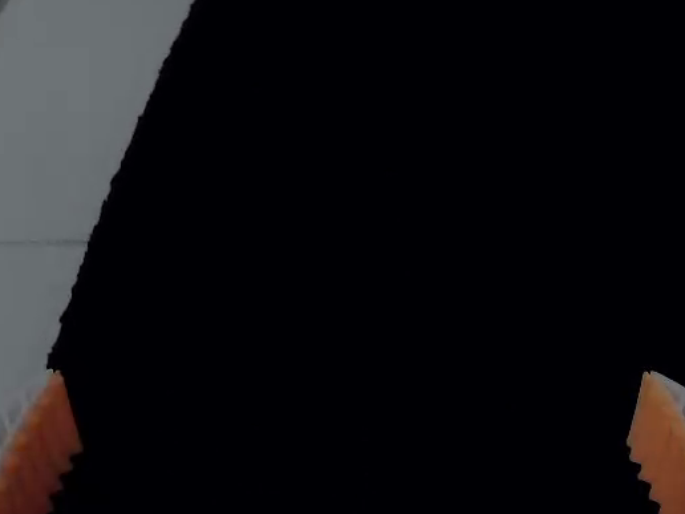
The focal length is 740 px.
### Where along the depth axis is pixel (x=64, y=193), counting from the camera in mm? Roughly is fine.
368 mm

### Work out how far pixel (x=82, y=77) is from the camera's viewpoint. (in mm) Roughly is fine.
419 mm

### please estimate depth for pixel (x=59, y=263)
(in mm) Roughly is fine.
343 mm

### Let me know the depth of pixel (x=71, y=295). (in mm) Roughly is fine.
311 mm

